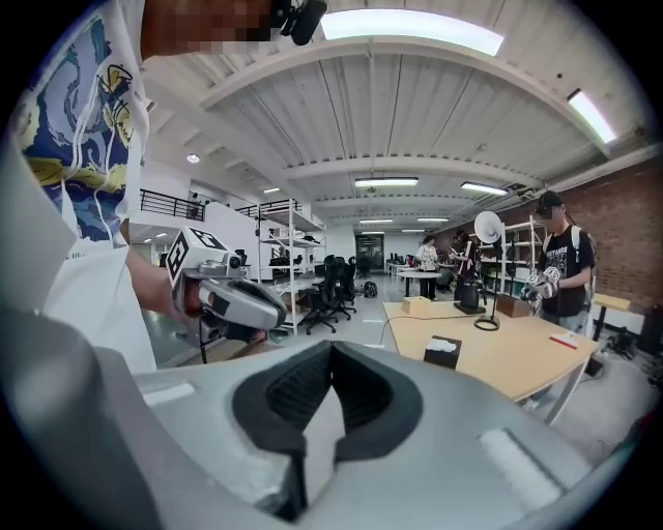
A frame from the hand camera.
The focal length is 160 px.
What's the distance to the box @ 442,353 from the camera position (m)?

Relative to the camera, the box @ 442,353 sits at a depth of 0.40 metres.

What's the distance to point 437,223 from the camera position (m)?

Relative to the camera, point 437,223 sits at a depth of 4.73 metres.

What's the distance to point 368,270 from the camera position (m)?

Relative to the camera, point 368,270 sits at a depth of 5.17 metres.

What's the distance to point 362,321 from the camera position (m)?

Relative to the camera, point 362,321 sits at a depth of 2.63 metres.

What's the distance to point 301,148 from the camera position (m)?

Relative to the camera, point 301,148 sits at a depth of 2.17 metres.

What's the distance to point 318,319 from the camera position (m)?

Relative to the camera, point 318,319 sits at a depth of 2.47 metres.

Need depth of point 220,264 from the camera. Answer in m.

From the viewpoint of this photo, point 220,264 is 0.18 metres away.

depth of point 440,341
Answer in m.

In this image, the depth of point 440,341 is roughly 0.44 metres.

